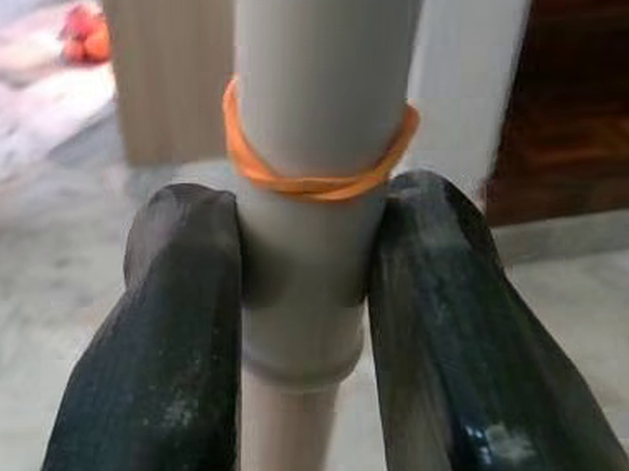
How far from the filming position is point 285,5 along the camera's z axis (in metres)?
0.064

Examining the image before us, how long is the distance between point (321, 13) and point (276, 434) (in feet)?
0.261

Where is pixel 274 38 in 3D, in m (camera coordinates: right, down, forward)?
(-0.004, -0.020, 0.067)

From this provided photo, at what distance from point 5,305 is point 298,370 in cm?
113.6

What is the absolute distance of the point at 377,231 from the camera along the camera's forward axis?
0.089 m

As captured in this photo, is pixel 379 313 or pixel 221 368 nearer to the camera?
pixel 221 368

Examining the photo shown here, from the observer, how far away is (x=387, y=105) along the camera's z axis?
2.85 inches

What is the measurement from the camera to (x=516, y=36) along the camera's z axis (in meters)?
0.921

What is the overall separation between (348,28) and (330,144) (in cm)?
1.3

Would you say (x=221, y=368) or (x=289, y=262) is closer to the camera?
(x=221, y=368)

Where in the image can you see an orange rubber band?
(316, 187)

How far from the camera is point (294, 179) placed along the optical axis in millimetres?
77

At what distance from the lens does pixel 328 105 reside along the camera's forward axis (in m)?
0.070

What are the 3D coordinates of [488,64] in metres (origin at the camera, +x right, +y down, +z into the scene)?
(0.239, -0.238, 0.937)

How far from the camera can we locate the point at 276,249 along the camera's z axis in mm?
87

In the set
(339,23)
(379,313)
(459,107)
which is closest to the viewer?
(339,23)

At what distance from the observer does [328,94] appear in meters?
0.069
